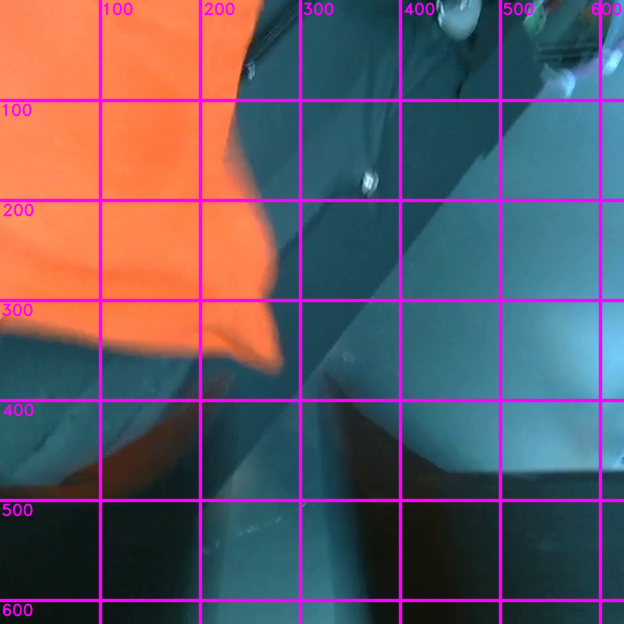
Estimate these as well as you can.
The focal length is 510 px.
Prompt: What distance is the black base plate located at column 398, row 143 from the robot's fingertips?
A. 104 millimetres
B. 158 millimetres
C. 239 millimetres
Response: B.

